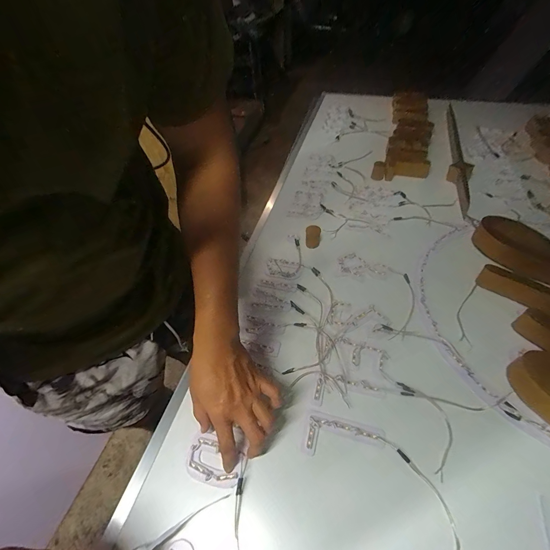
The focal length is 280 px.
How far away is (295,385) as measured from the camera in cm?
45.1

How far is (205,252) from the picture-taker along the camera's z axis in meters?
0.372

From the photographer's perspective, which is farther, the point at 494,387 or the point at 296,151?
the point at 296,151

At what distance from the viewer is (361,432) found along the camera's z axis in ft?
1.318

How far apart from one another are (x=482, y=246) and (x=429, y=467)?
1.531 ft

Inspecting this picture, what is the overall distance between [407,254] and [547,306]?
0.240 m

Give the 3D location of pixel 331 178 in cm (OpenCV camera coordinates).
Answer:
(16.1, -27.4, 80.6)

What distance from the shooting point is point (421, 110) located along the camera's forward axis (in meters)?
0.924

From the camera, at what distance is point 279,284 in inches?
22.61

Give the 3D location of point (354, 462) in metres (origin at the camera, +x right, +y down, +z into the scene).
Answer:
(0.121, 0.285, 0.433)

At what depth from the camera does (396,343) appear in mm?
486

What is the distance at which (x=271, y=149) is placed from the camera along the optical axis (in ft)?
4.306

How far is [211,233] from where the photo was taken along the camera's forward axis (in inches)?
14.44

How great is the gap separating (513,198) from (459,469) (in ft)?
2.153

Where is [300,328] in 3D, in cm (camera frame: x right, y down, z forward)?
(4.5, 9.5, 50.7)

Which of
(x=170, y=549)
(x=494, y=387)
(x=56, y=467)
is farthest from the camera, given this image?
(x=56, y=467)

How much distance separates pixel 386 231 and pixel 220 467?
55.8 centimetres

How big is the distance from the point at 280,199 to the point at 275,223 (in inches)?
4.15

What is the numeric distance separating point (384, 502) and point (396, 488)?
2.9 cm

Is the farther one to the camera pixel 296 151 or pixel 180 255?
pixel 296 151

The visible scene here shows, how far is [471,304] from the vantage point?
0.530 m

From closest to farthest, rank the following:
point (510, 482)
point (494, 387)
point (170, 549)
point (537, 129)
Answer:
point (170, 549) → point (510, 482) → point (494, 387) → point (537, 129)

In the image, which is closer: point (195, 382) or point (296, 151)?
point (195, 382)
